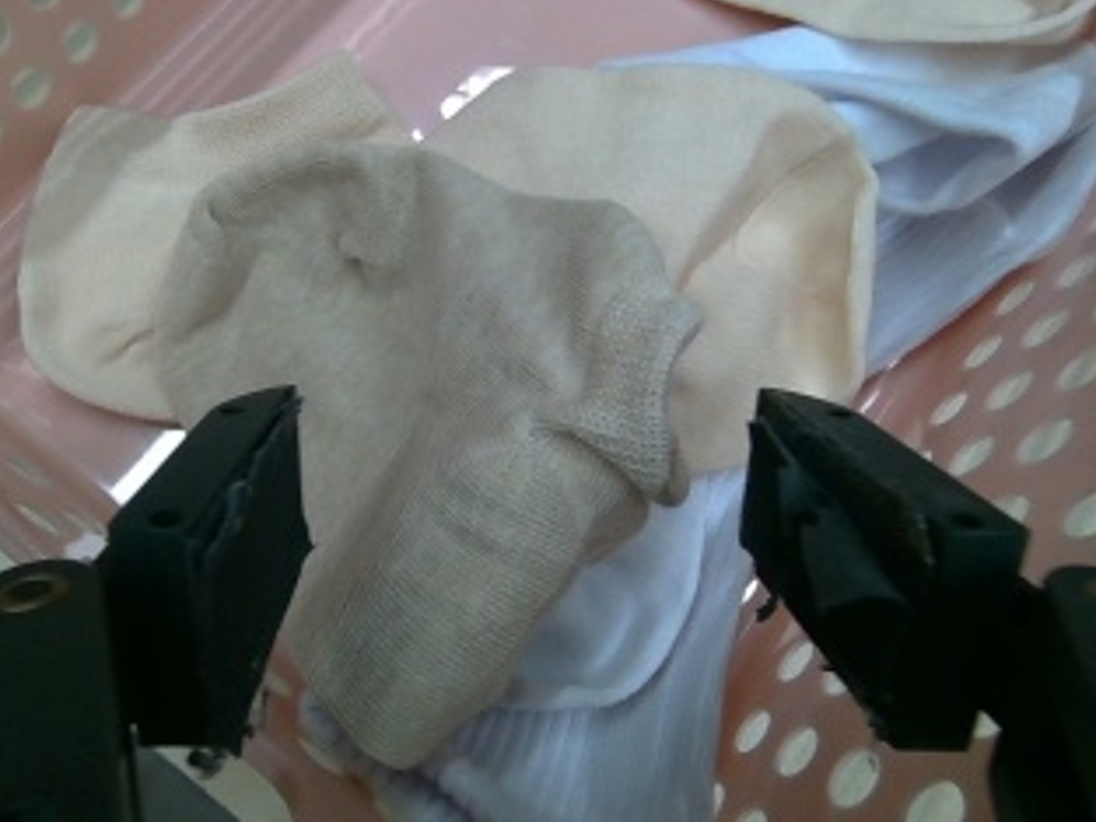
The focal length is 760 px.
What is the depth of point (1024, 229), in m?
0.159
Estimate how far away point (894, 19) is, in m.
0.183
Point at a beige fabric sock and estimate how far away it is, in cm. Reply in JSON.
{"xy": [134, 162], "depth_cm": 16.9}
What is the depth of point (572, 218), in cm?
11.9
